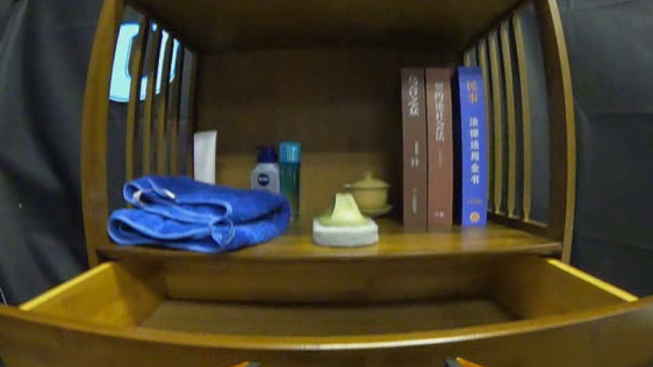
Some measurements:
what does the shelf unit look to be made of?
It looks like brown varnished wood.

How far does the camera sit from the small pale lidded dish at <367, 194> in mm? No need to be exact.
619mm

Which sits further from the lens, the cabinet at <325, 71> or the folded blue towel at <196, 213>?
The cabinet

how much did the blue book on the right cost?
Can't tell the book's price from the photo.

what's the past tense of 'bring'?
Brought

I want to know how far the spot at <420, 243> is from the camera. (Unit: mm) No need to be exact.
422mm

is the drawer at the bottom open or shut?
Open

